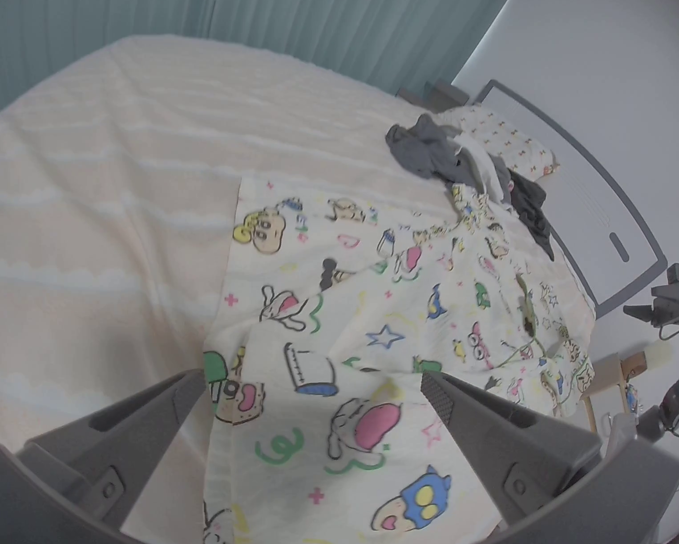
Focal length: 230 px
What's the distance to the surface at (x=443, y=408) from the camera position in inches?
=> around 3.1 inches
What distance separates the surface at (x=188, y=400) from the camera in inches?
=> around 2.9 inches
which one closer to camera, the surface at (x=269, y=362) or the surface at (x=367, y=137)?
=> the surface at (x=269, y=362)
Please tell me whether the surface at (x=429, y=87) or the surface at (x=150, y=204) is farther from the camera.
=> the surface at (x=429, y=87)
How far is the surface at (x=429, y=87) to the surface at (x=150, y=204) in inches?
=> around 80.7 inches
